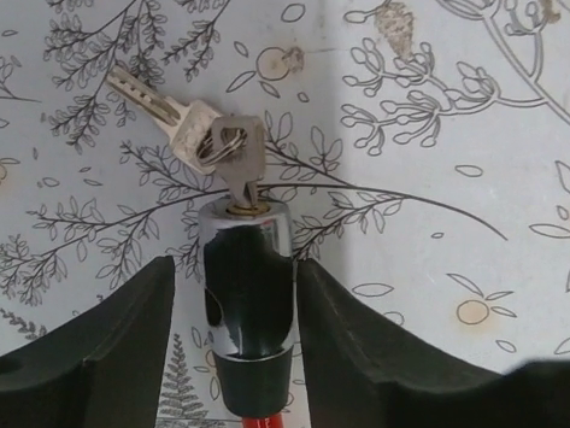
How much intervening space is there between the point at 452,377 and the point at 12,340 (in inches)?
6.25

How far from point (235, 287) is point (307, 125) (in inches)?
1.87

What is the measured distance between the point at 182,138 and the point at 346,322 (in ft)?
0.245

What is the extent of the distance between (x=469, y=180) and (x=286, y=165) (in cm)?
4.9

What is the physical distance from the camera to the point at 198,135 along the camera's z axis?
0.471 feet

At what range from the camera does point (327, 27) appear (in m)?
0.133

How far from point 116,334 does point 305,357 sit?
0.048m

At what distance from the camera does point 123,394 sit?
0.259 ft

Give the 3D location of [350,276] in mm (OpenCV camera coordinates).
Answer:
(19, 18, 154)

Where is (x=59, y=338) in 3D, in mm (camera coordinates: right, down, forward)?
(-38, 21, 85)

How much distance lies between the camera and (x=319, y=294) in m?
0.113

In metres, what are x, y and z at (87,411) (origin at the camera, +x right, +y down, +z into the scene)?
(-0.024, 0.024, 0.061)

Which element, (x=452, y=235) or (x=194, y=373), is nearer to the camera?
(x=452, y=235)

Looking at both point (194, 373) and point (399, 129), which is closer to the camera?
point (399, 129)

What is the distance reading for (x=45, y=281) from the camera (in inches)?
6.55

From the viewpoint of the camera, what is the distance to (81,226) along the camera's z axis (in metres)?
0.158

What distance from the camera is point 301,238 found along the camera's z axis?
0.152 metres

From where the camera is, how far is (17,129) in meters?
0.151

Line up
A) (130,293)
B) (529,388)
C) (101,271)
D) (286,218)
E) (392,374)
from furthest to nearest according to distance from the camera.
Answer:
(101,271), (286,218), (130,293), (392,374), (529,388)

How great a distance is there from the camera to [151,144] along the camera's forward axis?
14.8 centimetres

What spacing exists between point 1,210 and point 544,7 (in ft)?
0.538

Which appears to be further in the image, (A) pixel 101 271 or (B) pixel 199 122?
(A) pixel 101 271

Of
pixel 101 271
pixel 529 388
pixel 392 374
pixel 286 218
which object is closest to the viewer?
pixel 529 388
